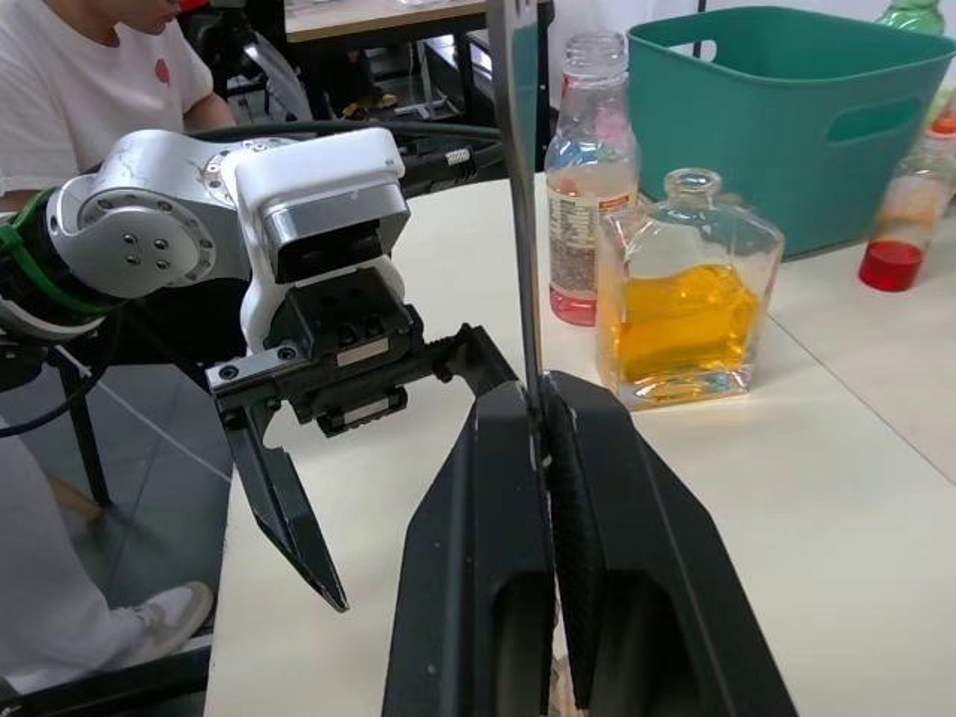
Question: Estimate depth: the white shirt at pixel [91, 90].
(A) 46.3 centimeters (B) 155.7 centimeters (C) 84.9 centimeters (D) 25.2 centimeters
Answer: (C)

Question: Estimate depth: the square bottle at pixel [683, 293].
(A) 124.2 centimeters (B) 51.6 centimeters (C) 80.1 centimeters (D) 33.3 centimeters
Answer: (D)

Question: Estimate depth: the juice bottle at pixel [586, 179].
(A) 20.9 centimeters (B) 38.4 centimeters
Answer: (B)

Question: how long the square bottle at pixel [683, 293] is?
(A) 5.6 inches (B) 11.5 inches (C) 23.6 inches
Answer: (A)

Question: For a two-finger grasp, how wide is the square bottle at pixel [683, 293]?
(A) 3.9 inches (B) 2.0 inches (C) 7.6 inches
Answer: (A)

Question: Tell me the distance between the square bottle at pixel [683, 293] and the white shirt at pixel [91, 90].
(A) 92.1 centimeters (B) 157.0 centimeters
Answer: (A)

